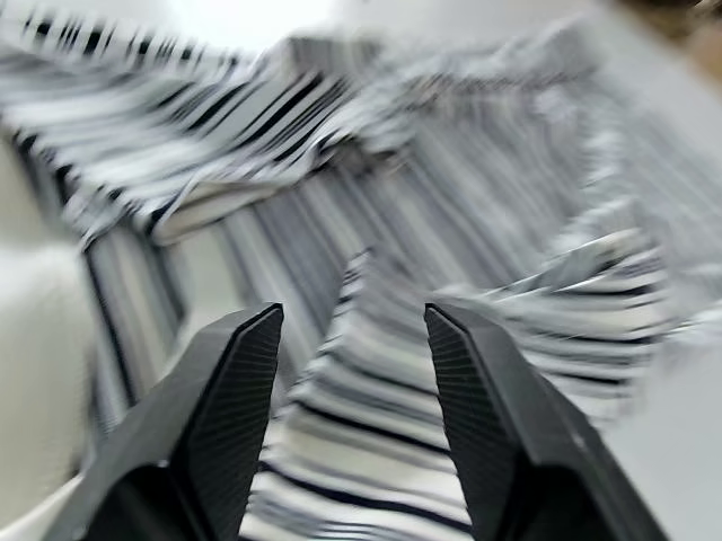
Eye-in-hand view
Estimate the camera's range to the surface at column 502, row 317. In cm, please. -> 17.6 centimeters
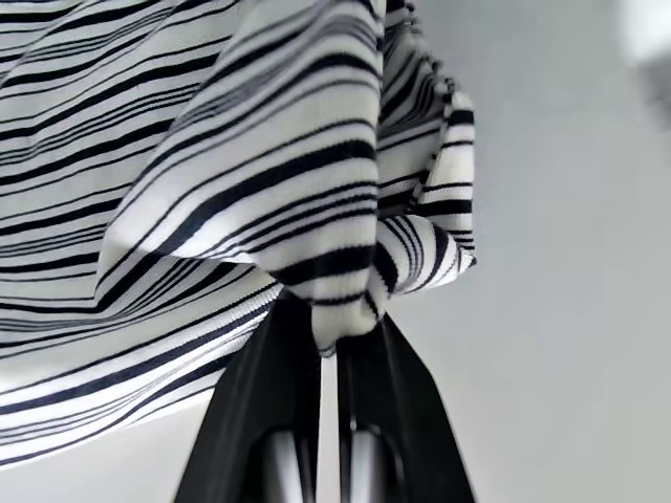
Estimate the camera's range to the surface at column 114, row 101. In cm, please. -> 13.1 centimeters
